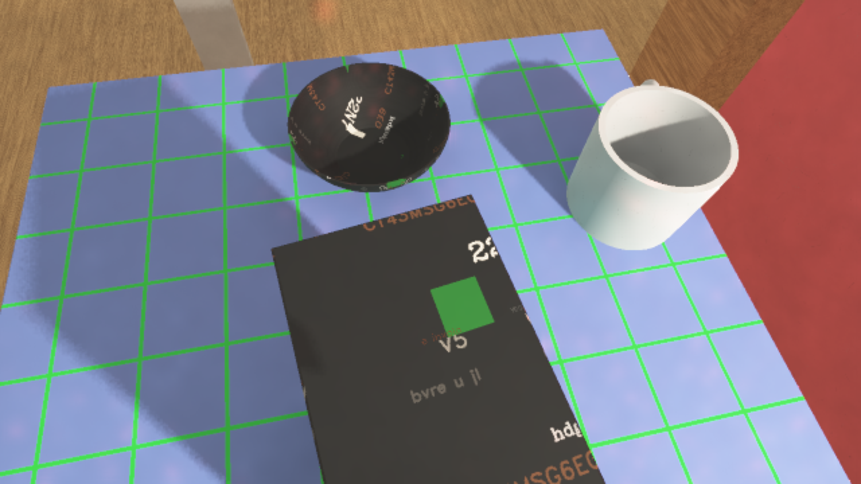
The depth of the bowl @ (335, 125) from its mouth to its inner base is 43 millimeters.
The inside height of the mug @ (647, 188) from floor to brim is 79 millimeters.
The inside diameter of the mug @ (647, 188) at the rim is 85 millimeters.
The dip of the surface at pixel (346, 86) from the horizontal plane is 60°.
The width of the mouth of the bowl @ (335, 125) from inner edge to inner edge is 121 millimeters.
